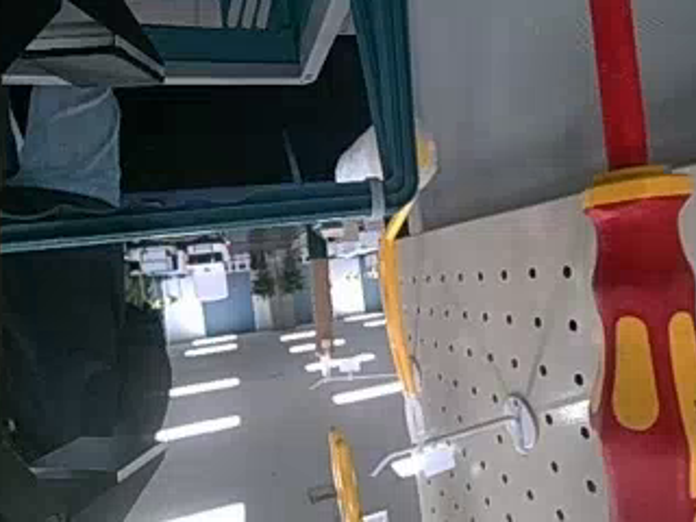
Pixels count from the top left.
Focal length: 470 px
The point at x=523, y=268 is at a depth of 27.6cm.
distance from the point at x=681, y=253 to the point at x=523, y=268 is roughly 17.5cm
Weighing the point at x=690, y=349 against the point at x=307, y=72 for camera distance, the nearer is the point at x=690, y=349.
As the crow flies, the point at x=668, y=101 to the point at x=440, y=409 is 29.7cm.
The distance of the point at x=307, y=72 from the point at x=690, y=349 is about 27.5cm.
